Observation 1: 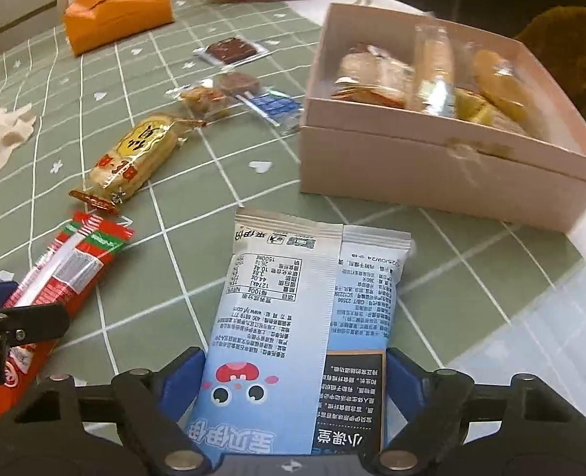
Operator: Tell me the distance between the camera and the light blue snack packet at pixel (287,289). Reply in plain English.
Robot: Estimated at 138 mm.
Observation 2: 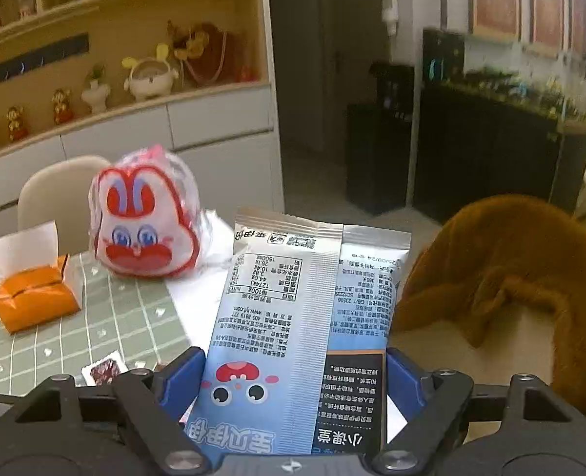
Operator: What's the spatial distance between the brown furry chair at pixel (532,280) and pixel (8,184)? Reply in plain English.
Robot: Roughly 1589 mm.
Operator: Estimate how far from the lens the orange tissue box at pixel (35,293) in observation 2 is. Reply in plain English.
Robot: About 484 mm from the camera.
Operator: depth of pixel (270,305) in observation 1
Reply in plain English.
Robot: The depth is 135 mm.
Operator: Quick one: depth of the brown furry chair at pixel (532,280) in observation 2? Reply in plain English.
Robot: It's roughly 490 mm from the lens.
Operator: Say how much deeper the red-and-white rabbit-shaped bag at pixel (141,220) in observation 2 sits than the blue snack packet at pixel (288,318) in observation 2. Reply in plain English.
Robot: It's 414 mm deeper.
